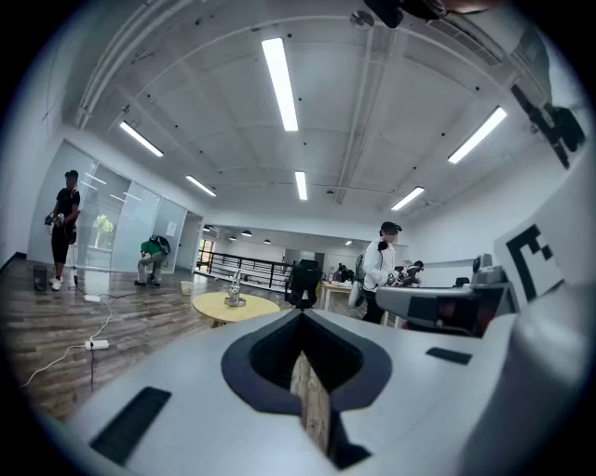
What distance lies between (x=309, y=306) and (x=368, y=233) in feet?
11.615

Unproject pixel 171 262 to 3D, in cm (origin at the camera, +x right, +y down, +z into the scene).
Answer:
(-446.9, 81.8, 387.1)

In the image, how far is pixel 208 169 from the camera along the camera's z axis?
13.253 ft

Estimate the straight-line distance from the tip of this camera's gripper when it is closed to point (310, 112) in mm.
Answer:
3066

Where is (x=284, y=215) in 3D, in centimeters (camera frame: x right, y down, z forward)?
(-55.6, -87.7, 502.0)

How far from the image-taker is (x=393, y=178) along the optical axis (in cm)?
318.1

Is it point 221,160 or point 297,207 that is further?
point 297,207

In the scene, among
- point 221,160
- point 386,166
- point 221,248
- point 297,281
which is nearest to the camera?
point 297,281

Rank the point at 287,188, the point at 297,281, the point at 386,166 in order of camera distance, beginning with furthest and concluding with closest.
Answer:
the point at 287,188, the point at 386,166, the point at 297,281

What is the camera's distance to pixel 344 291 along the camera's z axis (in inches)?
88.66

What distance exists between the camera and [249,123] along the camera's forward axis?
2440 mm

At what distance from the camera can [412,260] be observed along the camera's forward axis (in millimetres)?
4291

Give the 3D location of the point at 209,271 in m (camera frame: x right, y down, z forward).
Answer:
(-3.960, 1.429, 5.432)

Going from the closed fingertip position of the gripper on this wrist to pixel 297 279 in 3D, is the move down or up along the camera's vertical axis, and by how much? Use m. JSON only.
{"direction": "down", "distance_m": 0.625}

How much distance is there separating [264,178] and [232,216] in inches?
80.31

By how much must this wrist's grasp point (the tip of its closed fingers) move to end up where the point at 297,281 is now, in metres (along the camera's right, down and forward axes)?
(-0.047, 0.659, 2.208)

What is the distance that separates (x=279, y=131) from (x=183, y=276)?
5.267 meters

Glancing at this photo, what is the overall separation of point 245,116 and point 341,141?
2116mm

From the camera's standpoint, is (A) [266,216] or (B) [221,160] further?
(A) [266,216]

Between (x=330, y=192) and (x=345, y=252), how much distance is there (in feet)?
12.051

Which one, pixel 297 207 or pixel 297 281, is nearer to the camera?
pixel 297 281

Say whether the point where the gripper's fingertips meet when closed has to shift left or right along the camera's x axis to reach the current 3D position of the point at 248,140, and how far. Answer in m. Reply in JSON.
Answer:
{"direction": "left", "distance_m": 1.289}

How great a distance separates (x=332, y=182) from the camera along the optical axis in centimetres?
409.4

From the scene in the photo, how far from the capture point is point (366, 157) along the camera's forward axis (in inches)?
104.27

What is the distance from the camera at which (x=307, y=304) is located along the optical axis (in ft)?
7.543

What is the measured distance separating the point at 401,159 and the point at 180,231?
7.040 m

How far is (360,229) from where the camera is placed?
4.720m
